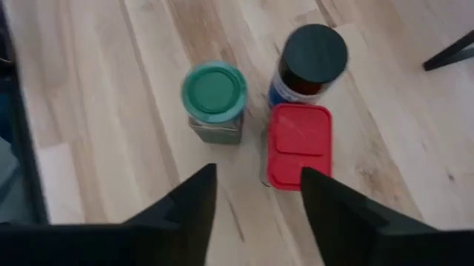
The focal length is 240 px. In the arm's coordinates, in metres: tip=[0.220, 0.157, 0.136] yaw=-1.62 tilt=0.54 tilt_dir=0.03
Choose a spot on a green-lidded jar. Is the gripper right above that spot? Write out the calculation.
Green-lidded jar: at (215, 84)
Going straight down, the gripper lands at: (254, 177)
Offset right in the picture ≈ -0.028 m
Offset up in the picture ≈ 0.061 m
Picture right, in the arm's axes = (cos(yaw), sin(yaw)) = (cos(-1.62), sin(-1.62)) = (-0.049, -0.999)
Picture up, in the arm's axes = (-sin(yaw), cos(yaw)) = (0.999, -0.049)
Move = offset right · picture right + offset up · picture up = -0.028 · (-0.049, -0.999) + 0.061 · (0.999, -0.049) = (0.062, 0.025) m
Goal = tip + move = (0.220, 0.157) + (0.062, 0.025) = (0.282, 0.182) m
Distance to move = √(0.062² + 0.025²) = 0.067 m
Lined up (within 0.02 m)? 0.067 ≥ 0.02, so no
